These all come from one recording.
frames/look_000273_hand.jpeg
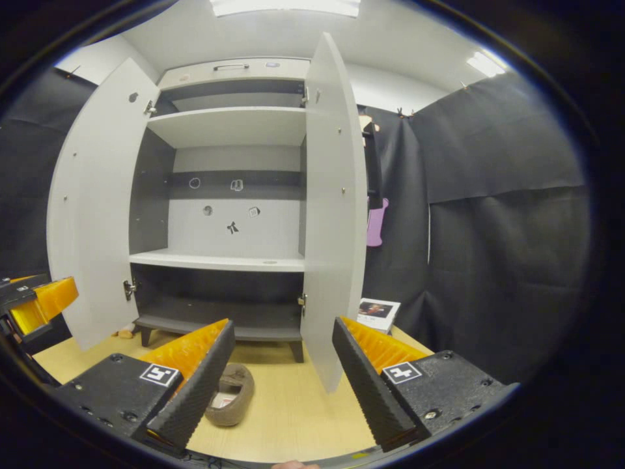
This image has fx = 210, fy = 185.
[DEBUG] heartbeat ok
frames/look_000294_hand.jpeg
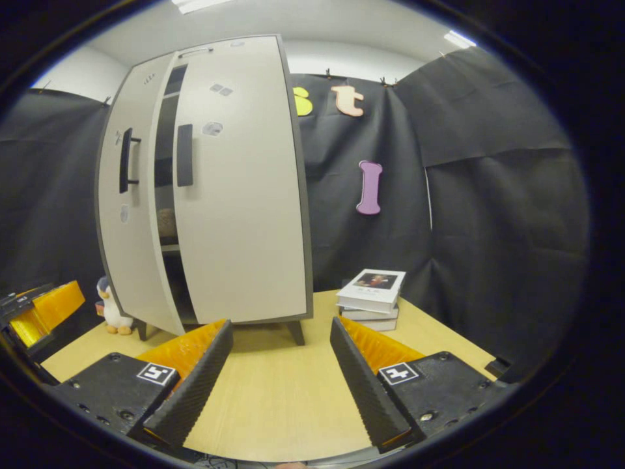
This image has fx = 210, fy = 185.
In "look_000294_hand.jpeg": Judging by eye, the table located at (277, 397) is 36.9 centimetres from the camera.
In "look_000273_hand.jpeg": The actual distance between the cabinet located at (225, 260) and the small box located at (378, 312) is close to 73.0 centimetres.
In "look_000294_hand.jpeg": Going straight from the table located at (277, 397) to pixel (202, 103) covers 88.0 centimetres.
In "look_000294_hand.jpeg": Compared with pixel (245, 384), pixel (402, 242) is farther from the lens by 89.5 centimetres.
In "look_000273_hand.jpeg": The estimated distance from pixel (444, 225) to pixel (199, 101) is 161.5 centimetres.
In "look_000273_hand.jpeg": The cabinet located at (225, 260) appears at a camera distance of 53.6 centimetres.
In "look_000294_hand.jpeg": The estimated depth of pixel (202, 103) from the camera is 38.5 centimetres.
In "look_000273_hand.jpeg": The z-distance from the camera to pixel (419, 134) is 144.3 centimetres.
